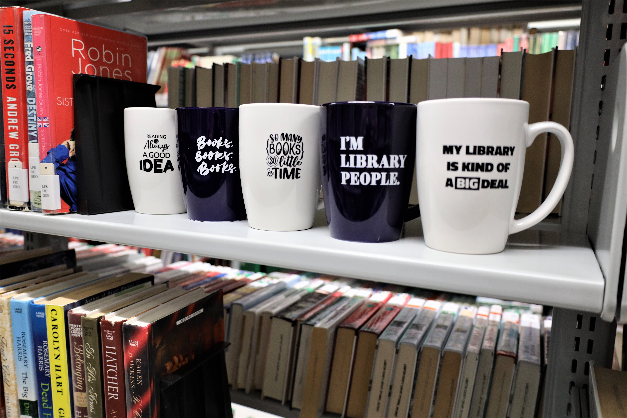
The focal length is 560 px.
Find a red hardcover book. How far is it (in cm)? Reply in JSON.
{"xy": [58, 93], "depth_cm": 60.1}
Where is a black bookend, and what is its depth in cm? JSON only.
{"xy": [105, 140], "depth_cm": 62.3}
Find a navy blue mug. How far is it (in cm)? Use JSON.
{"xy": [368, 169], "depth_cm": 47.9}
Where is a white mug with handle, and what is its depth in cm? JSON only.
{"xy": [478, 171], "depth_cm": 44.5}
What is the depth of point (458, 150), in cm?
44.7
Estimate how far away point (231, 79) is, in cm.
75.2
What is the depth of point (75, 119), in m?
0.605
